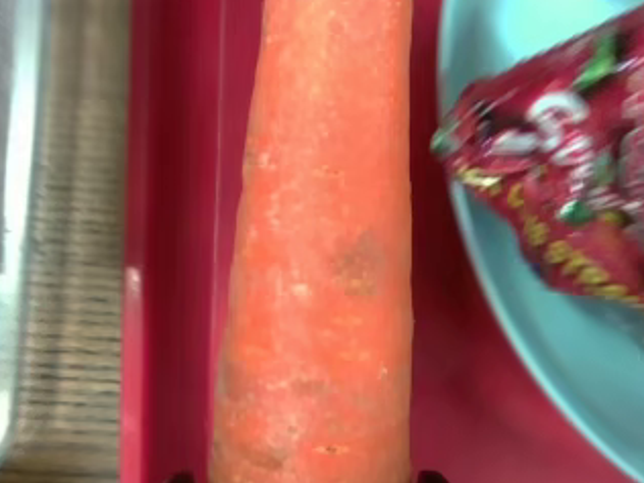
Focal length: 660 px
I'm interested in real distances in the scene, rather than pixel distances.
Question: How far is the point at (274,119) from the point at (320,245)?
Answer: 2.0 cm

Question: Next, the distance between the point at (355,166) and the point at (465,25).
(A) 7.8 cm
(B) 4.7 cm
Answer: (B)

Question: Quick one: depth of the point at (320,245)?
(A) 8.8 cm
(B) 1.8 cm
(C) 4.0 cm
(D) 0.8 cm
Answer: (A)

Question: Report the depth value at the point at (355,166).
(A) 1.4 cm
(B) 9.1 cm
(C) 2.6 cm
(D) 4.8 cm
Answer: (B)

